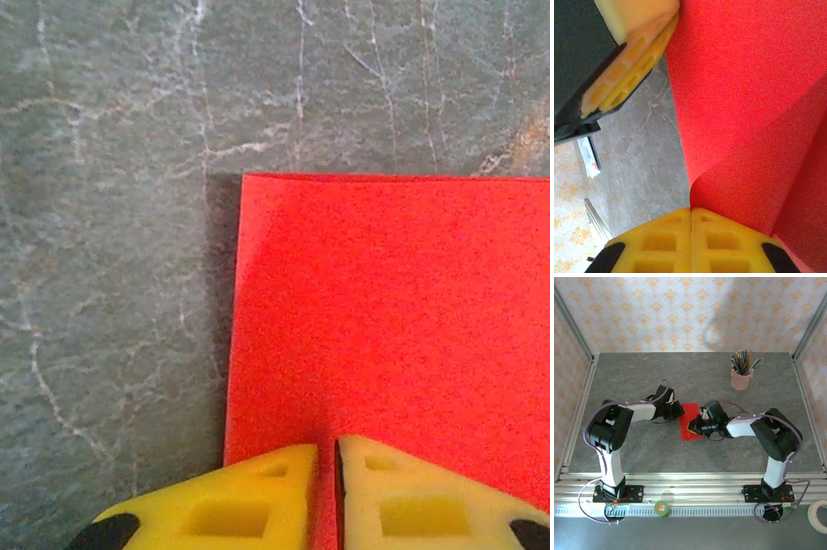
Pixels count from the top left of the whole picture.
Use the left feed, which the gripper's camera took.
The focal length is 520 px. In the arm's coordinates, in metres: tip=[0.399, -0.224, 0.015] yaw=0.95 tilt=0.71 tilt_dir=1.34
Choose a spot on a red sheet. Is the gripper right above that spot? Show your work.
Red sheet: pixel (398, 311)
Spot straight below the gripper: (316, 463)
Gap right in the picture ≈ 0.020 m
Gap up in the picture ≈ 0.025 m
Picture right, in the arm's axes = (cos(yaw), sin(yaw)) = (cos(0.95), sin(0.95)) = (0.582, 0.813)
Picture up, in the arm's axes = (-sin(yaw), cos(yaw)) = (-0.813, 0.582)
Move = gap right × picture right + gap up × picture up = 0.020 × (0.582, 0.813) + 0.025 × (-0.813, 0.582) = (-0.009, 0.031) m
New position = tip + move = (0.399, -0.224) + (-0.009, 0.031) = (0.390, -0.193) m
Length of the move = √((-0.009)² + 0.031²) = 0.032 m
Lined up (within 0.02 m)? 0.032 ≥ 0.02, so no
